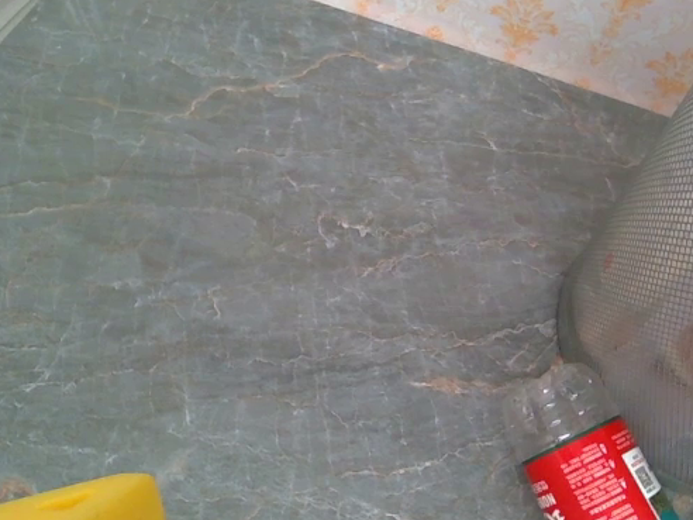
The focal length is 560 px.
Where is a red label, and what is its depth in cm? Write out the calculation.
Location: (595, 506)
Opposite edges: (546, 515), (630, 473)
Size in the image = sqrt((630 - 546)^2 + (515 - 473)^2) = 94 px
True size ≈ 4.9 cm
Distance = focal length * true size / size in the image = 560 * 4.9 / 94 = 29.2 cm
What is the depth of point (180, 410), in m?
0.315
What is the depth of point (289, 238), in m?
0.377
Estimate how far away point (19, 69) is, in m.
0.398
